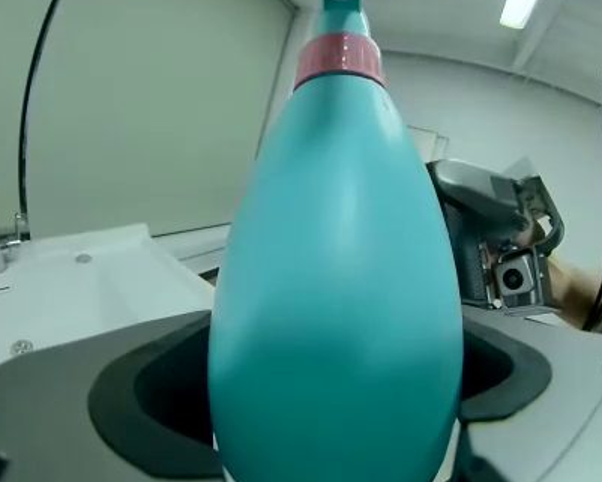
1. In this photo, does pixel (182,110) lie less than 1 m from the point the shot was taken from?
no
2. Give the depth of pixel (167,21) relative to the camera.
0.92 m
3. Find the depth of pixel (469,141).
1.89 m
4. Looking at this photo, what's the depth of pixel (503,72)?
1.48 m
5. What is the distance between the camera and pixel (272,101)?
1.97 m
6. What distance separates pixel (258,113) from pixel (272,101)?
0.20 m
7. Not the pixel distance, the real one: how far is pixel (503,72) from pixel (143,209)?
3.74 m
